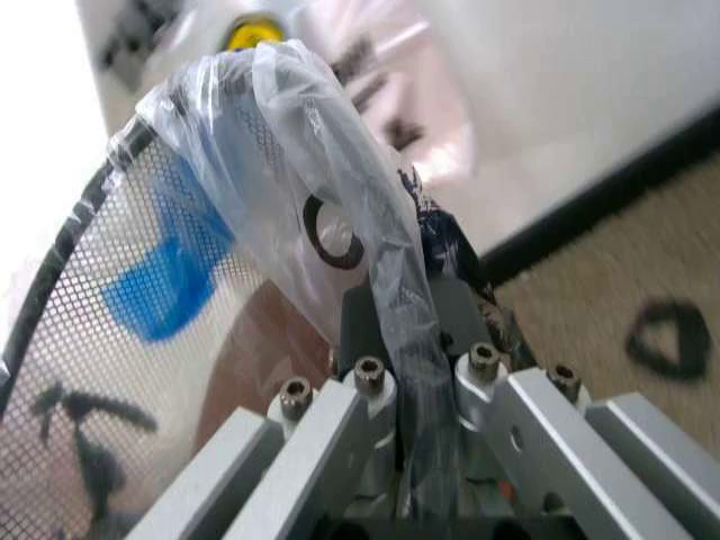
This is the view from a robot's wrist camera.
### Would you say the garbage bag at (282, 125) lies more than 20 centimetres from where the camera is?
No.

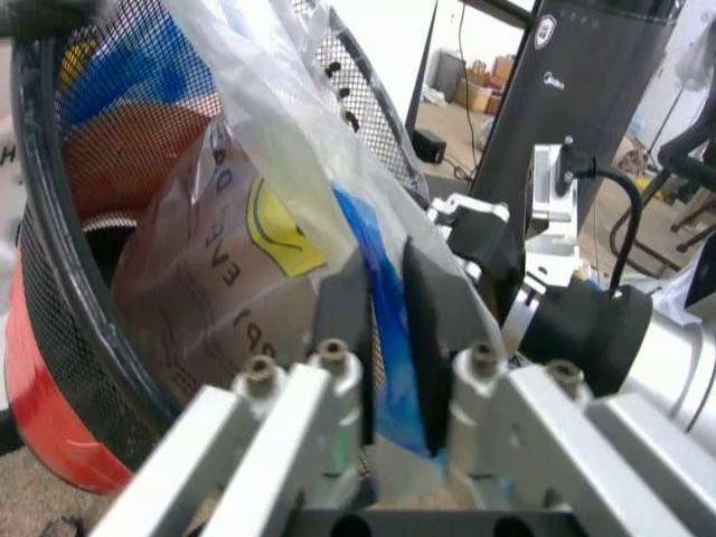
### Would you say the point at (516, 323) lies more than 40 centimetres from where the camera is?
No.

